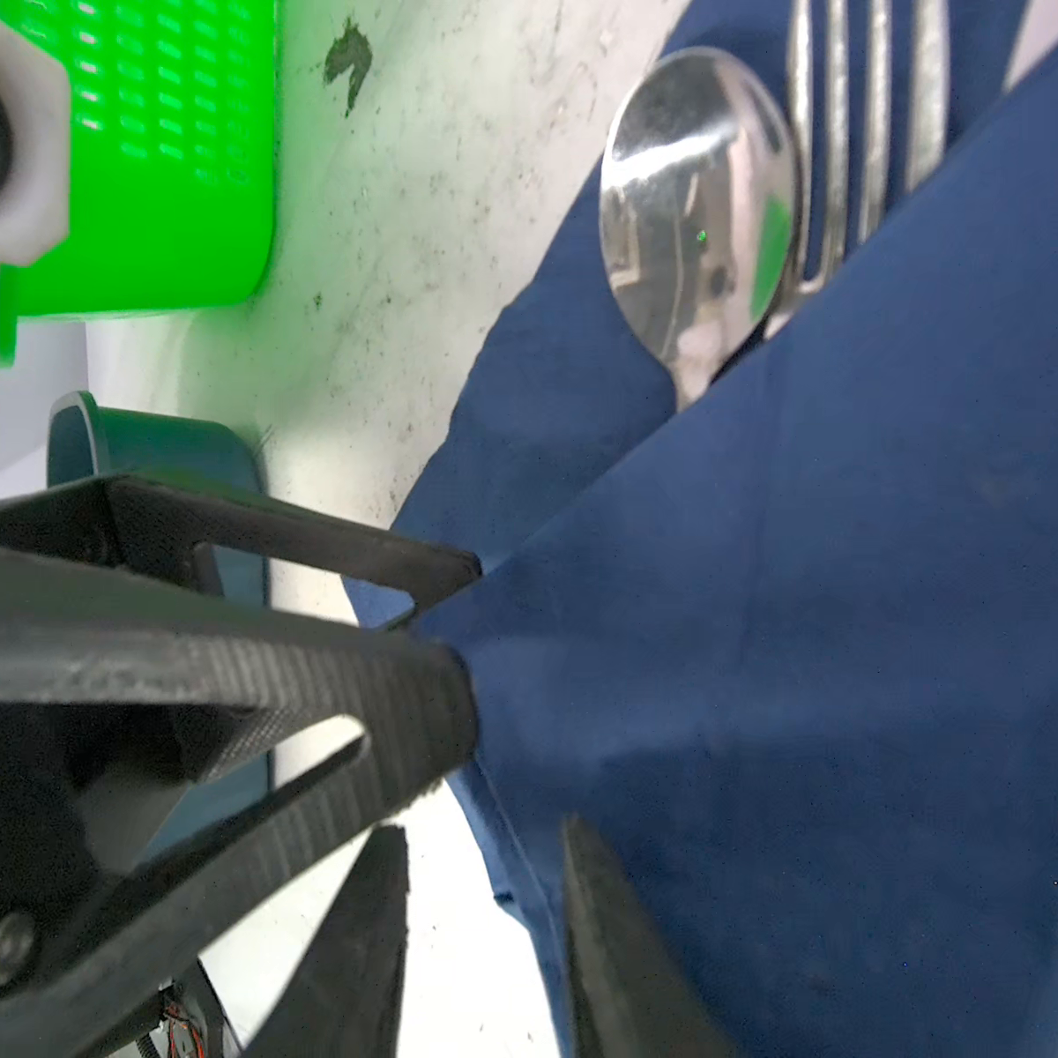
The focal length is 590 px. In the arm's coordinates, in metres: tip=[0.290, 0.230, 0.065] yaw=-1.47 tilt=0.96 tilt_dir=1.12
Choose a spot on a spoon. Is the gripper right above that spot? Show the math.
Spoon: at (700, 156)
Going straight down, the gripper lands at: (643, 763)
Gap right in the image ≈ 0.022 m
Gap up in the image ≈ 0.103 m
Image right, in the arm's axes = (cos(yaw), sin(yaw)) = (cos(-1.47), sin(-1.47)) = (0.101, -0.995)
Image up, in the arm's axes = (-sin(yaw), cos(yaw)) = (0.995, 0.101)
Move = gap right * image right + gap up * image up = 0.022 * (0.101, -0.995) + 0.103 * (0.995, 0.101) = (0.105, -0.011) m
Target = tip + move = (0.290, 0.230) + (0.105, -0.011) = (0.395, 0.219) m
Distance to move = sqrt(0.105^2 + (-0.011)^2) = 0.106 m
Lined up (within 0.02 m)? 0.106 >= 0.02, so no
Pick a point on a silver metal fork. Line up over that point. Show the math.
Silver metal fork: at (929, 56)
Going straight down, the gripper lands at: (643, 763)
Gap right in the image ≈ 0.049 m
Gap up in the image ≈ 0.108 m
Image right, in the arm's axes = (cos(yaw), sin(yaw)) = (cos(-1.47), sin(-1.47)) = (0.101, -0.995)
Image up, in the arm's axes = (-sin(yaw), cos(yaw)) = (0.995, 0.101)
Move = gap right * image right + gap up * image up = 0.049 * (0.101, -0.995) + 0.108 * (0.995, 0.101) = (0.112, -0.038) m
Target = tip + move = (0.290, 0.230) + (0.112, -0.038) = (0.402, 0.192) m
Distance to move = sqrt(0.112^2 + (-0.038)^2) = 0.118 m
Lined up already (within 0.02 m)? 0.118 >= 0.02, so no
